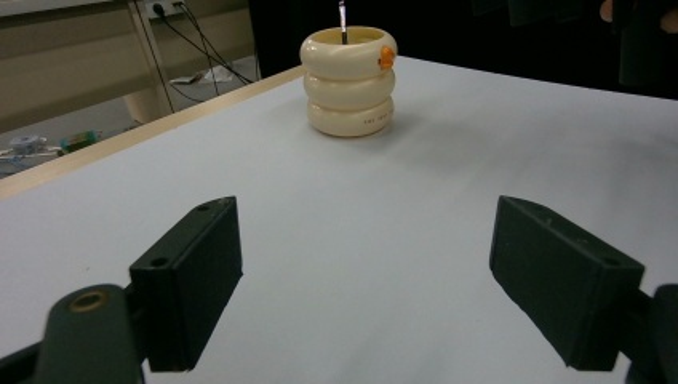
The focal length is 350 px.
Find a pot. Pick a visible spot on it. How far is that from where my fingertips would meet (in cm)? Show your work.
Where the fingertips would meet: at (368, 215), depth ≈ 11.4 cm
Pot: at (349, 82), depth ≈ 35.0 cm
Forward = object depth - fingertip depth = 35.0 - 11.4 = 23.6 cm
Right of the fingertips ≈ 0.1 cm
Down from the fingertips ≈ -11.8 cm
Straight-line distance = √(forward² + right² + down²) = √(23.6² + 0.1² + (-11.8)²) = 26.4 cm
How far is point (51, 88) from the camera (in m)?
1.26
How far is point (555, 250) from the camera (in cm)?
8.0
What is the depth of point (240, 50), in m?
1.73
